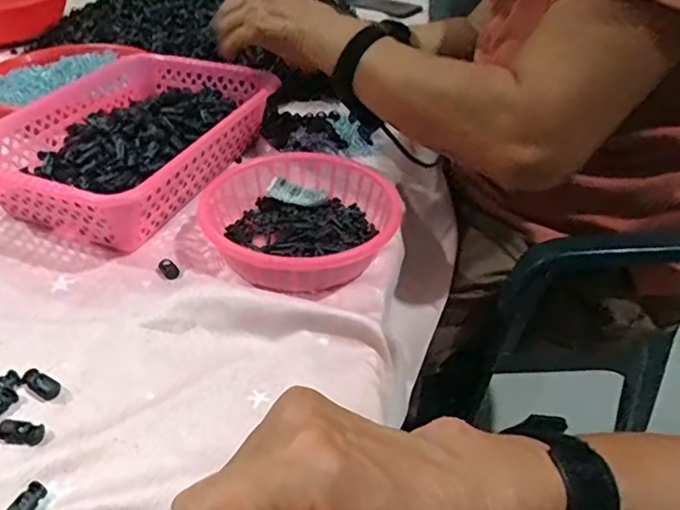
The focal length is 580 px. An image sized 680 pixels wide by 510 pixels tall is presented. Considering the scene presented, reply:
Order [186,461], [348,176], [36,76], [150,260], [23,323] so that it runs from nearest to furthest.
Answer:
1. [186,461]
2. [23,323]
3. [150,260]
4. [348,176]
5. [36,76]

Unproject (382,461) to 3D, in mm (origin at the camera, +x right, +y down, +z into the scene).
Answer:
(15, 74, 208)

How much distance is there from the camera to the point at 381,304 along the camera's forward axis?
474 millimetres

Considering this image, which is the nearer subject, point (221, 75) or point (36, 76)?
point (221, 75)

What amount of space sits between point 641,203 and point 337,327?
1.119 feet

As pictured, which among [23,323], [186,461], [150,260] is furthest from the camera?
[150,260]

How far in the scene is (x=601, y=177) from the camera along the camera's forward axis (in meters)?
0.588

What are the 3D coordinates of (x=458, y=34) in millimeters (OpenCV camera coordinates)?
(146, -277, 763)

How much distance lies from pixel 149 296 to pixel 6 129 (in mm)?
255

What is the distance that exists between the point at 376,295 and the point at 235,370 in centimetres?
13.5

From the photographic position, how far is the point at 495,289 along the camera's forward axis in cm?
60.6

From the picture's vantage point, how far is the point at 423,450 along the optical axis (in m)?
0.232

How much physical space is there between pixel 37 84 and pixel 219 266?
17.51 inches

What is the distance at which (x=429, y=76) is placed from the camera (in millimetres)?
511

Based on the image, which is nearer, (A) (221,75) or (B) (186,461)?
(B) (186,461)

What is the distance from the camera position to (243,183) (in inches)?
21.61

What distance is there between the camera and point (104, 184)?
0.537m

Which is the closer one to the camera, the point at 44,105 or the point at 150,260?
the point at 150,260

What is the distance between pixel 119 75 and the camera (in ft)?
2.143

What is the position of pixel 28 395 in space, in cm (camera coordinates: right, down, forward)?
(-21.4, 9.7, 37.1)

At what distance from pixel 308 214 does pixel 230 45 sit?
20.0cm

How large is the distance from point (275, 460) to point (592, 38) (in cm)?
46.3

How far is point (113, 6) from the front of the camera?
0.879m
